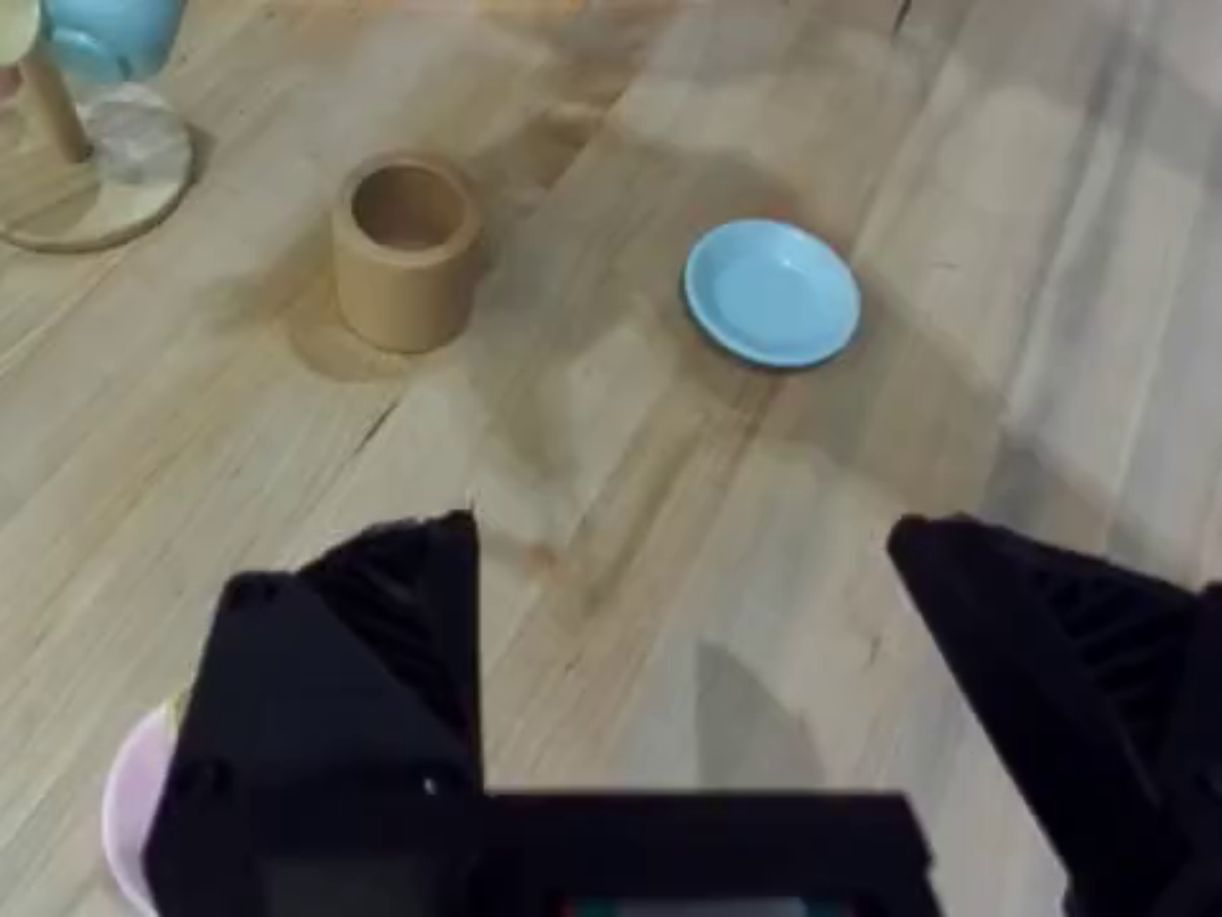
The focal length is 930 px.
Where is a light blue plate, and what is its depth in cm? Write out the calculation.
Location: (775, 301)
Endpoints: (691, 253), (850, 333)
Apparent size = √((850 - 691)² + (333 - 253)²) = 178 px
True size ≈ 7.8 cm
Distance = focal length · true size / apparent size = 930 · 7.8 / 178 = 40.8 cm
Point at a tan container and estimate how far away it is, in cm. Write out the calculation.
Location: (408, 227)
Endpoints: (406, 154), (406, 352)
Apparent size = 352 - 154 = 198 px
True size ≈ 7.8 cm
Distance = focal length · true size / apparent size = 930 · 7.8 / 198 = 36.6 cm
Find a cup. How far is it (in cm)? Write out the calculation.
Location: (113, 36)
Endpoints: (49, 42), (174, 42)
Apparent size = 174 - 49 = 125 px
True size ≈ 4.2 cm
Distance = focal length · true size / apparent size = 930 · 4.2 / 125 = 31.2 cm
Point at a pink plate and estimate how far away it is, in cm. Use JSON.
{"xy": [141, 762], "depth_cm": 30.0}
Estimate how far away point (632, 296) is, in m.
0.42
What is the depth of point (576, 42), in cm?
49.0
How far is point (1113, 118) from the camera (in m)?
0.50
